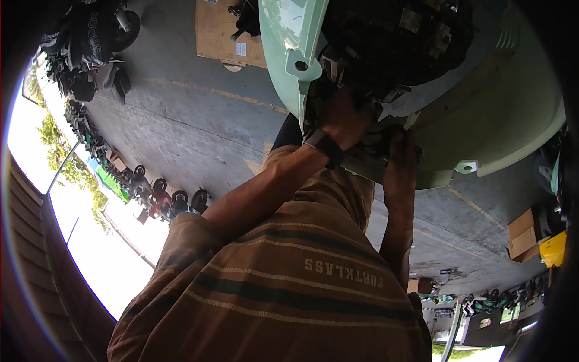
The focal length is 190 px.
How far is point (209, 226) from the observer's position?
0.233 metres

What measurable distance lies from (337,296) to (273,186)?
159 mm

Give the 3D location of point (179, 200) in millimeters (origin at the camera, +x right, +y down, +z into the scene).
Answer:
(-3076, 585, 4491)

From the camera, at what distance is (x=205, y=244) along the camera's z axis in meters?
0.205

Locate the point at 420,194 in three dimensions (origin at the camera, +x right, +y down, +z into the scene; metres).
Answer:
(1.211, 0.143, 1.423)

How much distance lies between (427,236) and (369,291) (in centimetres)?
239.1

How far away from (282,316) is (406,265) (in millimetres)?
274

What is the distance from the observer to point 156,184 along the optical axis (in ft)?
14.948

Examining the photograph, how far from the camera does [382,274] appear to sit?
0.209 meters

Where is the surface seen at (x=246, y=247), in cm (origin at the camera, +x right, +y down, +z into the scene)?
(-4.8, 7.5, 19.2)

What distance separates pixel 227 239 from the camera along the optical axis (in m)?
0.224

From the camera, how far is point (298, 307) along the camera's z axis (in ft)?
0.469

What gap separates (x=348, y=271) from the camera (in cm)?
19.4

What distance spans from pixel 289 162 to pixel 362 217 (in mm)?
292

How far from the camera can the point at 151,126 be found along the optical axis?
243.8cm

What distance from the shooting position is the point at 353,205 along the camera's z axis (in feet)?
1.426

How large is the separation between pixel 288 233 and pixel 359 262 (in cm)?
10.2
